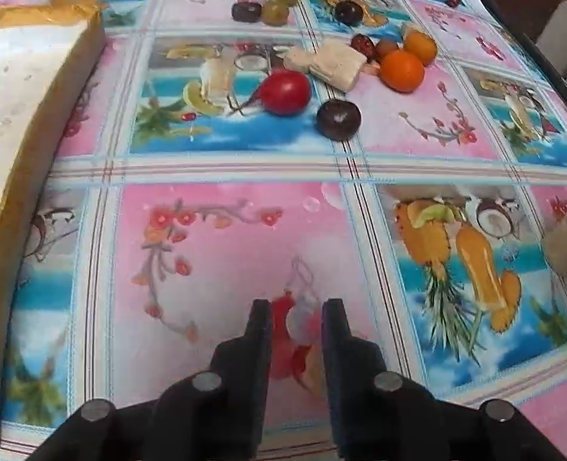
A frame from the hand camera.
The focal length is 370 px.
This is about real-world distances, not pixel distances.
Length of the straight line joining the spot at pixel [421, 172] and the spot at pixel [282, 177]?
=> Just about 9.3 centimetres.
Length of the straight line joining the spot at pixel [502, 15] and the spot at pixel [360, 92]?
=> Just about 41.3 centimetres.
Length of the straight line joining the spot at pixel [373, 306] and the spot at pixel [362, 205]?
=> Just about 5.9 centimetres.
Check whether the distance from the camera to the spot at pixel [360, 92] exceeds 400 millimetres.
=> no
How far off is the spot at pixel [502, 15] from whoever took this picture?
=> 43.4 centimetres.
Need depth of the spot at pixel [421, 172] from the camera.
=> It's about 22.6 centimetres away.
